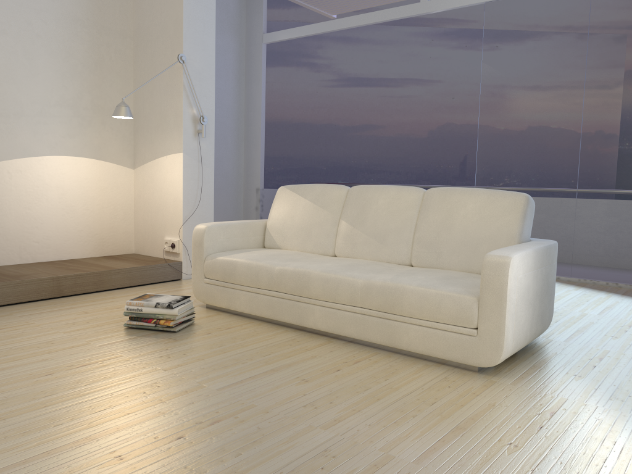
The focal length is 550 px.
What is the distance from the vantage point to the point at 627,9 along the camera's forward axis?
4.80 meters

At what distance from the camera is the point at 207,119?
186 inches

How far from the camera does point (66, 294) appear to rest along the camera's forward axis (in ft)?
12.8

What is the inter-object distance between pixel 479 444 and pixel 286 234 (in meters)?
2.34

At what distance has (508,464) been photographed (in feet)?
5.59

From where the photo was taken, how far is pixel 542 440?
6.13 feet

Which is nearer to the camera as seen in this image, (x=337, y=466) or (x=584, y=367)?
(x=337, y=466)

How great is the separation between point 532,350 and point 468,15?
32.6 ft

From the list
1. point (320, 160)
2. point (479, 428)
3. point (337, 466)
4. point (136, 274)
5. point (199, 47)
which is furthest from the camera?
point (320, 160)

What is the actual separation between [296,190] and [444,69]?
26.1 ft

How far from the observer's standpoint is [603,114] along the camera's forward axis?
496cm

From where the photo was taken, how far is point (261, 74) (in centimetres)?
748

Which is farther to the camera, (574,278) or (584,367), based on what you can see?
(574,278)

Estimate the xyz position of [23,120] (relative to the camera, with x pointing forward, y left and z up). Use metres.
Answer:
(4.26, 2.28, 0.91)

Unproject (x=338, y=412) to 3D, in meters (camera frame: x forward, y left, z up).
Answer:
(2.06, -0.08, -0.66)

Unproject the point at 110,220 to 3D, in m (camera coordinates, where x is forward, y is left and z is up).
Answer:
(4.92, 1.85, 0.15)

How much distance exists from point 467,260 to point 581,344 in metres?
0.79

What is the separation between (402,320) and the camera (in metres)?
2.75

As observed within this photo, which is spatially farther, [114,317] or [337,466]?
[114,317]

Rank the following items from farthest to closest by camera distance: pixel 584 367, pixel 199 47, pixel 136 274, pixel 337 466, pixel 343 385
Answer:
pixel 199 47, pixel 136 274, pixel 584 367, pixel 343 385, pixel 337 466

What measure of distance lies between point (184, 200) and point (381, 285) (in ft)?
7.96

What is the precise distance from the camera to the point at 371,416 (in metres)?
2.03

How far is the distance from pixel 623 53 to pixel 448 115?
20.3 feet
